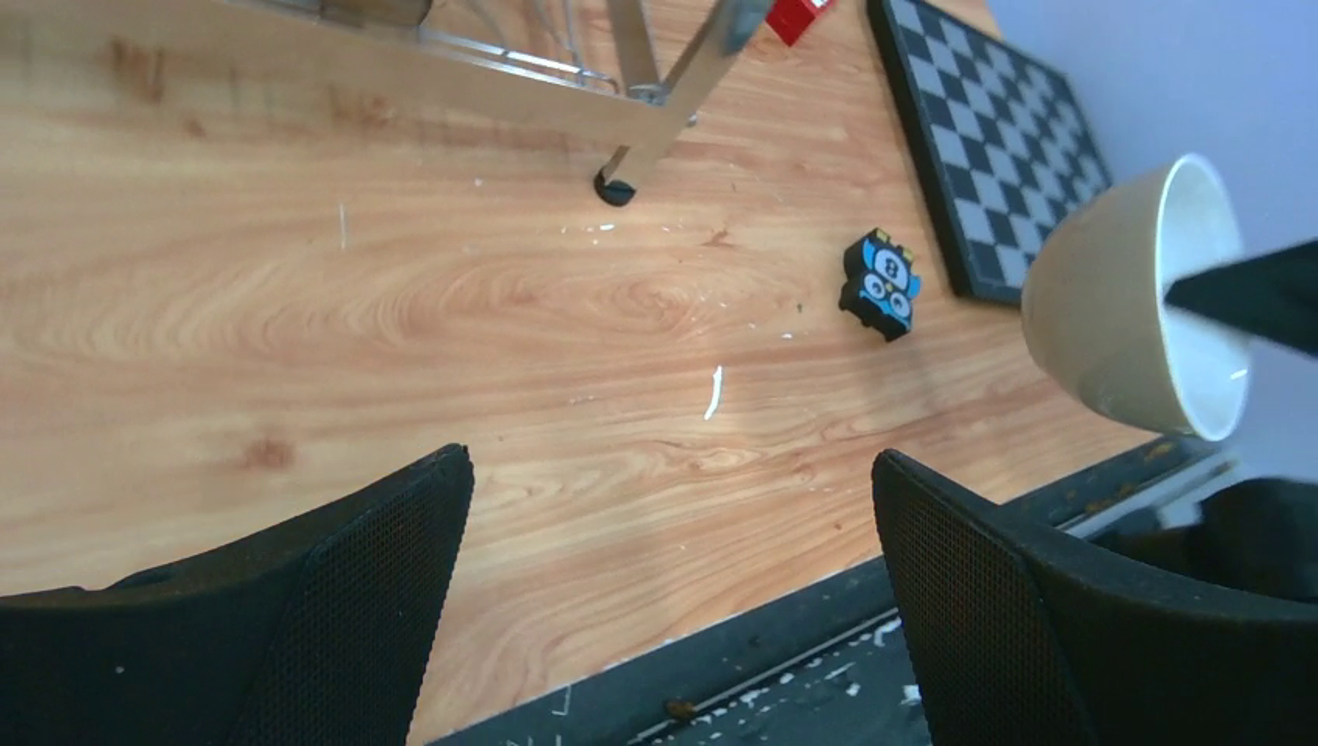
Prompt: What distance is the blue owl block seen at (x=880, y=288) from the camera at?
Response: 0.436 m

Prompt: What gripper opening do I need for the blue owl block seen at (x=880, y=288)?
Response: 0.055 m

